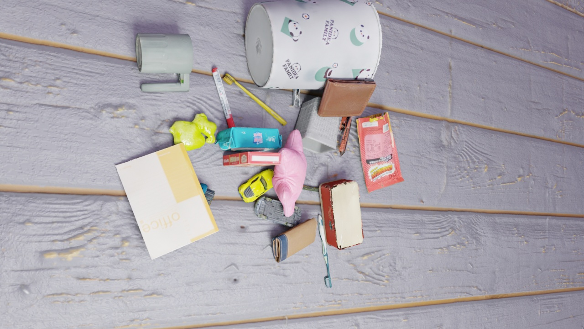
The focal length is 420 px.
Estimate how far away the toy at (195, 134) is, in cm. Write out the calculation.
Opposite edges: (173, 140), (216, 125)
Actual span across the line of sight ≈ 10.1 cm
Span in pixels = √((216 - 173)² + (140 - 125)²) = 46 px
Distance from the camera = focal length · actual span / span in pixels = 420 · 10.1 / 46 = 92.2 cm
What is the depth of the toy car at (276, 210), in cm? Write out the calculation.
Opposite edges: (254, 204), (300, 218)
Actual span across the line of sight ≈ 11.6 cm
Span in pixels = √((300 - 254)² + (218 - 204)²) = 48 px
Distance from the camera = focal length · actual span / span in pixels = 420 · 11.6 / 48 = 101.5 cm
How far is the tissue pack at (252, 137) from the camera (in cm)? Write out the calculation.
Opposite edges: (215, 139), (282, 139)
Actual span across the line of sight ≈ 15.1 cm
Span in pixels = 282 - 215 = 67 px
Distance from the camera = focal length · actual span / span in pixels = 420 · 15.1 / 67 = 94.7 cm
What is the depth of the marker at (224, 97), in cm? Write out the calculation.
Opposite edges: (214, 67), (231, 127)
Actual span across the line of sight ≈ 14.4 cm
Span in pixels = √((231 - 214)² + (127 - 67)²) = 62 px
Distance from the camera = focal length · actual span / span in pixels = 420 · 14.4 / 62 = 97.5 cm
